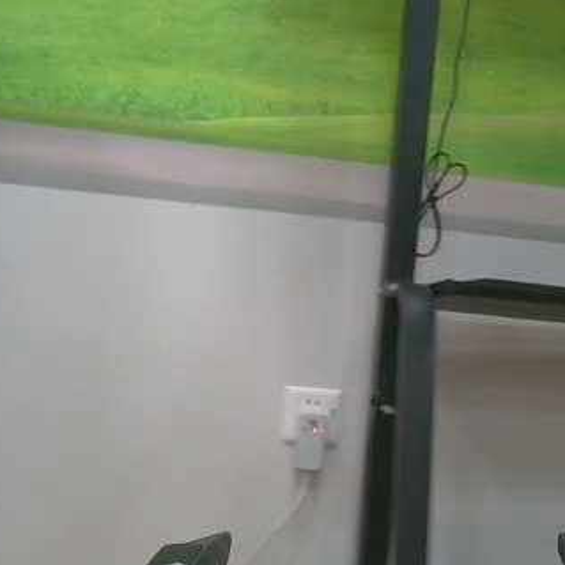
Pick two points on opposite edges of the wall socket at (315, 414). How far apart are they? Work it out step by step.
True span ≈ 8.1 cm
Opposite edges: (283, 413), (337, 416)
Apparent span = √((337 − 283)² + (416 − 413)²) = 54 px
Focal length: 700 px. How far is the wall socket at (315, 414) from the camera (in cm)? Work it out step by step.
Depth = focal length × true span / apparent span = 700 × 8.1 / 54 = 105.0 cm
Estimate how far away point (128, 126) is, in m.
0.967
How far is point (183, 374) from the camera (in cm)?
100.6
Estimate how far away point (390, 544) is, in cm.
93.7
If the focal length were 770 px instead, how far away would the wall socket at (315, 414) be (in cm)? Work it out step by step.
Depth = focal length × true span / apparent span = 770 × 8.1 / 54 = 115.5 cm
